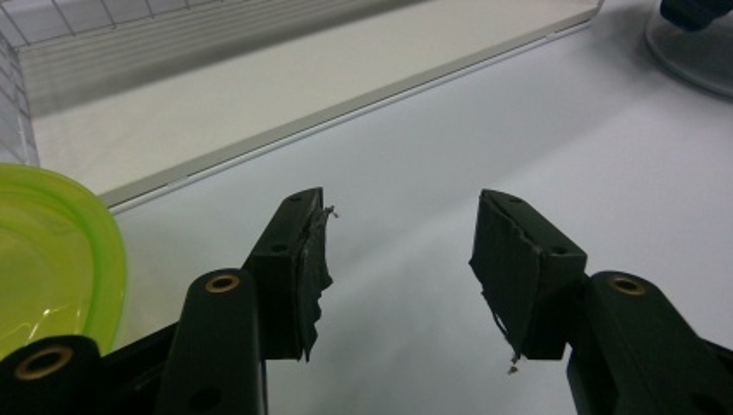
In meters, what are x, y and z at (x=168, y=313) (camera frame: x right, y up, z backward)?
(-0.078, -0.043, -0.148)

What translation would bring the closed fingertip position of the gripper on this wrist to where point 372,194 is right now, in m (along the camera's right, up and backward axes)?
(-0.007, 0.013, -0.077)

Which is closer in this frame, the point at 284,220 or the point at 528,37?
the point at 284,220

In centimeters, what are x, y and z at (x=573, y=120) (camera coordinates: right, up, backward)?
(13.0, 5.4, -23.2)

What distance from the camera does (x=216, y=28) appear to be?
25.6 cm

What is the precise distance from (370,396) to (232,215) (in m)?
0.102

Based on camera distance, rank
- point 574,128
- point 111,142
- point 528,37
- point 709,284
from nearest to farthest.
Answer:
point 709,284
point 111,142
point 574,128
point 528,37

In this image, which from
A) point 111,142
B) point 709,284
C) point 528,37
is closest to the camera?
point 709,284

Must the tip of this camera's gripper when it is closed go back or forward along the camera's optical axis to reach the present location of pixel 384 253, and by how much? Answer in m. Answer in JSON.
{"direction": "forward", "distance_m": 0.056}

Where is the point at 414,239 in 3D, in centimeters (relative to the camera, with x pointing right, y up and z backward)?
(2.3, -1.5, -17.4)

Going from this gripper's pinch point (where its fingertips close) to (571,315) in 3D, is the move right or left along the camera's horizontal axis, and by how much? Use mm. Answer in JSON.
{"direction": "right", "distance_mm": 31}

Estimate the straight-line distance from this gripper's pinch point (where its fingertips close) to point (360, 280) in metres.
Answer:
0.055

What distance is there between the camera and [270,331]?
0.078 m

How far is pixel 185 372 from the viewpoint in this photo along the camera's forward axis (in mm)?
51

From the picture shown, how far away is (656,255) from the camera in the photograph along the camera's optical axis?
17.4 cm

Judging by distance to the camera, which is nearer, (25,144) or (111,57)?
(25,144)

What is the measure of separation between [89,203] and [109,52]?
178 millimetres

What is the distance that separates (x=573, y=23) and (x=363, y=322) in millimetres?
287

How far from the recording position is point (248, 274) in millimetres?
74

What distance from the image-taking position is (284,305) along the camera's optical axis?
7.6cm

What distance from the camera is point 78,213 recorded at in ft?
0.352

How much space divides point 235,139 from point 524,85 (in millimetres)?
190

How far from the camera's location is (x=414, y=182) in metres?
0.196

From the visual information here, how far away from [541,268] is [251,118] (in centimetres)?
17.2

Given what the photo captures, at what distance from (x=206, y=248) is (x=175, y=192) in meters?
0.039

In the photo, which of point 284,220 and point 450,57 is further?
point 450,57

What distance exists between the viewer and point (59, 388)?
4.9 centimetres
